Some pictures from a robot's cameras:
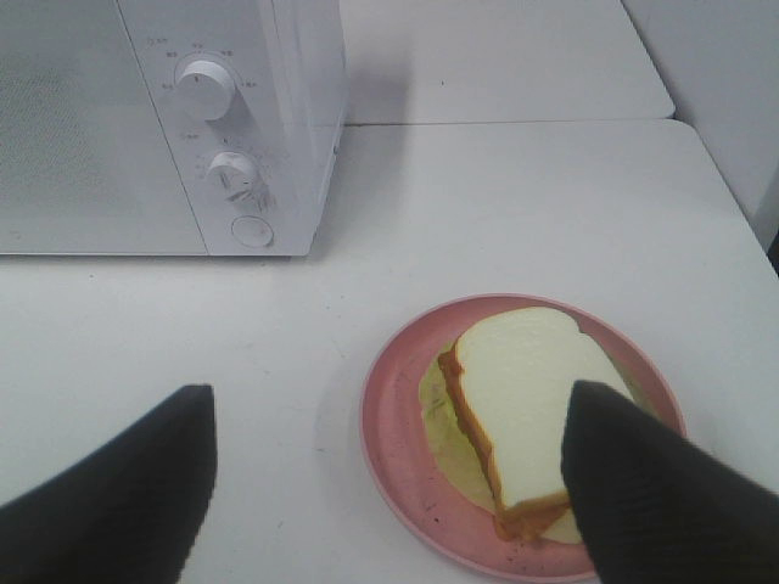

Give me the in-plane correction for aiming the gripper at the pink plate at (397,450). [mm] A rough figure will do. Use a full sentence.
Lining the jaws up with the pink plate at (397,450) requires a translation of 10 millimetres to the right and 191 millimetres down.

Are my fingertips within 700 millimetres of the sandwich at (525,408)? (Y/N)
Y

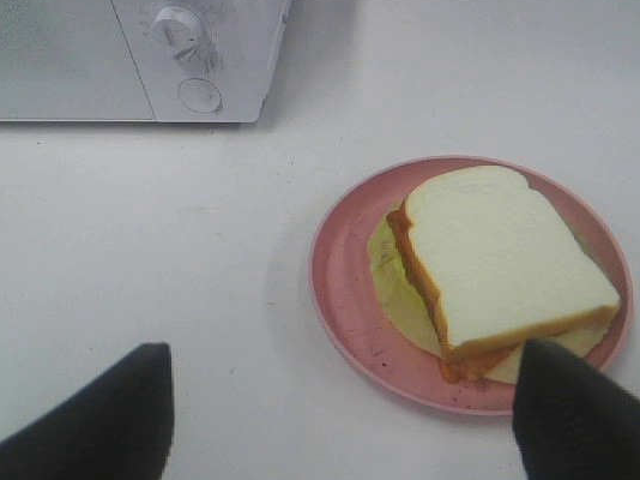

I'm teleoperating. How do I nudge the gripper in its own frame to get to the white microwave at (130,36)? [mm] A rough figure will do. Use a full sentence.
The three-part move needed to put the fingertips on the white microwave at (130,36) is 158 millimetres to the left, 44 millimetres up and 392 millimetres forward.

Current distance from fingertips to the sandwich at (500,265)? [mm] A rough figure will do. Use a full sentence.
The sandwich at (500,265) is located 269 millimetres from the end effector's fingertips.

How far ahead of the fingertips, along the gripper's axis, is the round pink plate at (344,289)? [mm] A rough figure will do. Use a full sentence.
Depth-wise, along the approach, the round pink plate at (344,289) lies in front of the fingers by 277 millimetres.

